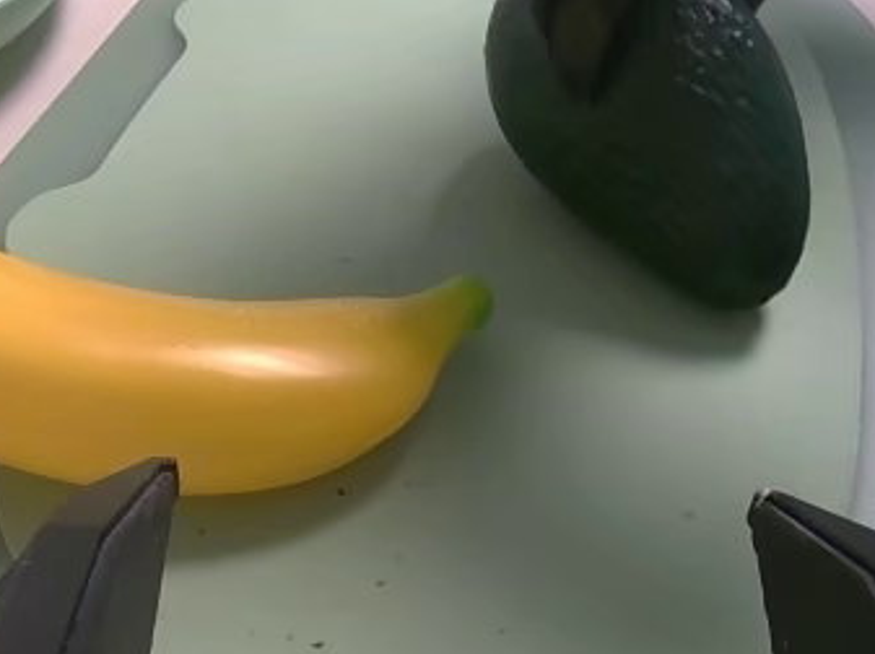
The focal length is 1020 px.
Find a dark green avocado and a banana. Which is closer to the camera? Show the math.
Dark green avocado: at (681, 162), depth ≈ 21.7 cm
Banana: at (71, 377), depth ≈ 16.6 cm
Comparison: 16.6 < 21.7
Closer to the camera: banana
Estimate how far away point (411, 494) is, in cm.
18.8
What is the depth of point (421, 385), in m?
0.187
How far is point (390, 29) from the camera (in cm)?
29.1
